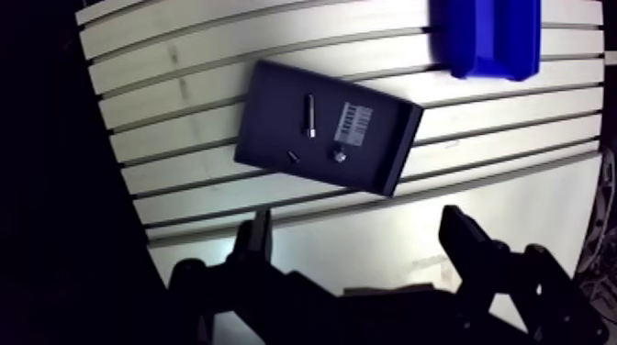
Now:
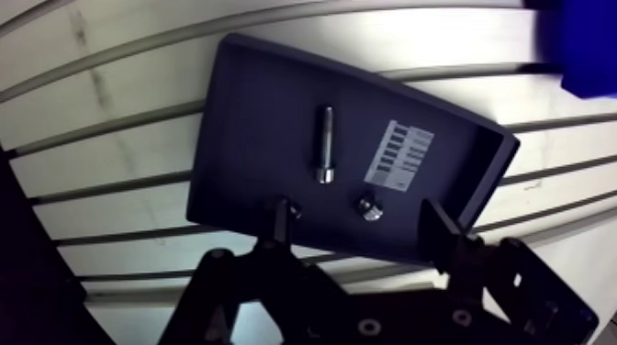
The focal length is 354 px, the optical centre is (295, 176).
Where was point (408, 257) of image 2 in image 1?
[367, 188]
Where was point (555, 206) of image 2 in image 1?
[476, 161]
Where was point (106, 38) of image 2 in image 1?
[190, 60]
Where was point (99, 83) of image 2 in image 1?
[184, 85]
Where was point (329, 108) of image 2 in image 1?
[310, 95]
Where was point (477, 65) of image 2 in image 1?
[396, 69]
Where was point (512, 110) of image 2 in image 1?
[423, 94]
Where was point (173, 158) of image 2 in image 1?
[225, 129]
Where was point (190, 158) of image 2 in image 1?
[236, 129]
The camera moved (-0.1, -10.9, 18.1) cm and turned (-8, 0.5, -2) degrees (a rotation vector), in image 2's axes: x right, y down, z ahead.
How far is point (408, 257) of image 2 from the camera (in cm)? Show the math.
Same point in image 1: (367, 188)
Lens distortion: too large to triangulate
Depth by eye ≈ 26.8 cm
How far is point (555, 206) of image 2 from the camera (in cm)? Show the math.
Same point in image 1: (476, 161)
Lens distortion: too large to triangulate
Depth by eye ≈ 28.4 cm
